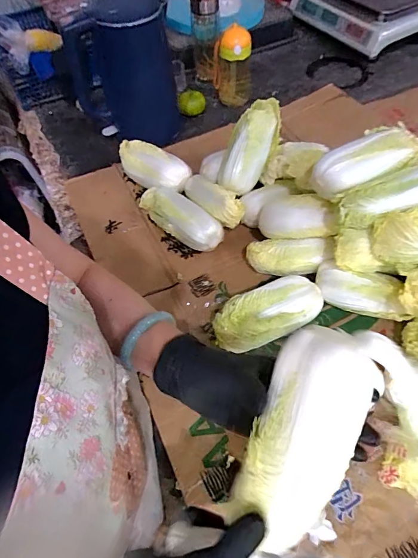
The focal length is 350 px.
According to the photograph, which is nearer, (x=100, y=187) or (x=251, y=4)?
(x=100, y=187)

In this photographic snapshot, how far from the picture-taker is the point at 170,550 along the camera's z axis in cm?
27.2

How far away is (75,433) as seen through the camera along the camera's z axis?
0.765 ft

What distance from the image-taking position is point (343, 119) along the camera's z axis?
785 mm

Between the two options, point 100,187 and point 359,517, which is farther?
point 100,187

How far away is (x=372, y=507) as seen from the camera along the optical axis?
0.408 metres

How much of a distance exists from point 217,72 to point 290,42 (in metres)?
0.313

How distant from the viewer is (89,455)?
238 mm

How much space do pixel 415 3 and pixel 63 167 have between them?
91.9 centimetres

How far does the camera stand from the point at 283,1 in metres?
1.062

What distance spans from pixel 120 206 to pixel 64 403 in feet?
1.687

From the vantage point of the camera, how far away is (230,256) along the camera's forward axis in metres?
0.615

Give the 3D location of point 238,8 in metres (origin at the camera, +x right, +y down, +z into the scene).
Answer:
(0.082, -0.747, 0.979)

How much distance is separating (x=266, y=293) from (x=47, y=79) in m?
0.783

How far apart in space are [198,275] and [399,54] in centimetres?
84.7

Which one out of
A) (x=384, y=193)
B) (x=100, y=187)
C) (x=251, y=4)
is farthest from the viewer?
(x=251, y=4)

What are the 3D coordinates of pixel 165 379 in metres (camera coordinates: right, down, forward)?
(-0.040, 0.092, 0.325)

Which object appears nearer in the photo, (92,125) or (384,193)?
(384,193)

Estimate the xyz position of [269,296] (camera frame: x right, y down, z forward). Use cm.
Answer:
(8.2, 2.3, 48.6)

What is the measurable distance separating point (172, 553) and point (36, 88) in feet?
3.220

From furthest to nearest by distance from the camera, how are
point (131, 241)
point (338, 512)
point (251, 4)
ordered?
point (251, 4) → point (131, 241) → point (338, 512)

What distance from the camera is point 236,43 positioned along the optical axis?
0.729 meters

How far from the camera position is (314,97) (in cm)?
80.6
